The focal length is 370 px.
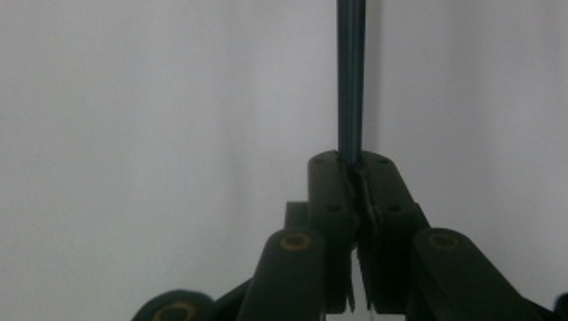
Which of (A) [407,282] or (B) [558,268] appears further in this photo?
(B) [558,268]

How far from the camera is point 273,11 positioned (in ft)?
0.542

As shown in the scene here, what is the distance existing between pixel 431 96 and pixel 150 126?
0.118 metres

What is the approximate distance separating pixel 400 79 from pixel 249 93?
2.55 inches

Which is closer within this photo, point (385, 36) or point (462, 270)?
point (462, 270)

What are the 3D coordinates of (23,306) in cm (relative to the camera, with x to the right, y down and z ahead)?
(-9.3, 5.2, 14.1)

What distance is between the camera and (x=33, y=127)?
0.511 feet

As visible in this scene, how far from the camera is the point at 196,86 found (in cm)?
15.8

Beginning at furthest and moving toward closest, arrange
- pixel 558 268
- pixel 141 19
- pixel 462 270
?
pixel 141 19 → pixel 558 268 → pixel 462 270

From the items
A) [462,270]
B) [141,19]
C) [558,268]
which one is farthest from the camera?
[141,19]

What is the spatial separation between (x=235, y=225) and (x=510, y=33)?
0.484 feet

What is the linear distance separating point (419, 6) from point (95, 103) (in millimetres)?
146

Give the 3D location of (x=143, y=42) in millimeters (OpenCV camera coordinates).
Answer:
(-60, -51, 163)

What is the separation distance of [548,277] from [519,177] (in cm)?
4.0

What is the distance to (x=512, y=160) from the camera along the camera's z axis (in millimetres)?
148

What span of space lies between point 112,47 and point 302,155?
3.67 inches

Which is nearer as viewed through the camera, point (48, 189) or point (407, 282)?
point (407, 282)

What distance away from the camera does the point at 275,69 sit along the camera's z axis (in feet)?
0.522

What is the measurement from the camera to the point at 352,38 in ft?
0.255

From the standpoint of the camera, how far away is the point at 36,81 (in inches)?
6.30

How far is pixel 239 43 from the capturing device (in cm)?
16.2

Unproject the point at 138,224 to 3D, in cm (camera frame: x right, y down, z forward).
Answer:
(-5.5, 2.4, 14.6)

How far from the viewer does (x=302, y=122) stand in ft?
0.504
